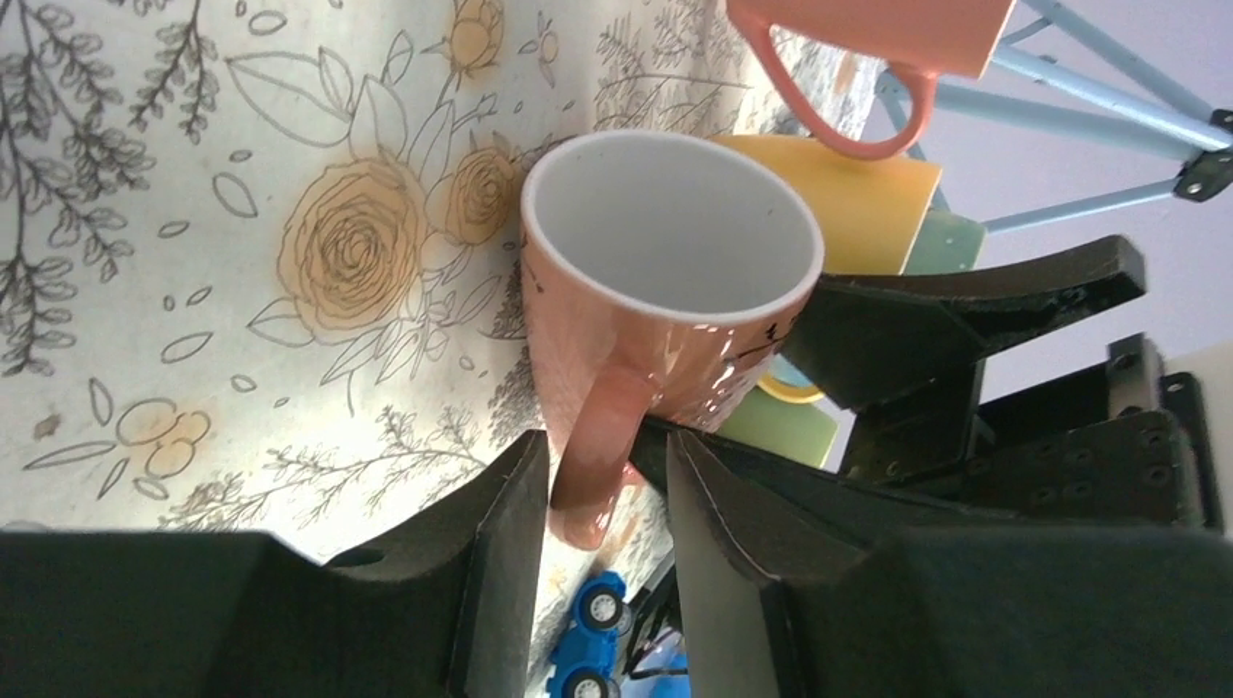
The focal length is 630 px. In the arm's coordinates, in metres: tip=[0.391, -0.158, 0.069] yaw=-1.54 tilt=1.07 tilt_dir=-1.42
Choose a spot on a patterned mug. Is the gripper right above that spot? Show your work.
Patterned mug: at (673, 236)
Going straight down, the gripper lands at: (610, 434)
Error right in the picture ≈ 0.072 m
Error up in the picture ≈ 0.009 m
Picture right, in the arm's axes = (cos(yaw), sin(yaw)) = (cos(-1.54), sin(-1.54)) = (0.031, -1.000)
Picture up, in the arm's axes = (-sin(yaw), cos(yaw)) = (1.000, 0.031)
Move = error right × picture right + error up × picture up = 0.072 × (0.031, -1.000) + 0.009 × (1.000, 0.031) = (0.011, -0.072) m
Target = tip + move = (0.391, -0.158) + (0.011, -0.072) = (0.402, -0.230) m
Length of the move = √(0.011² + (-0.072)²) = 0.073 m
Lined up (within 0.02 m)? 0.073 ≥ 0.02, so no
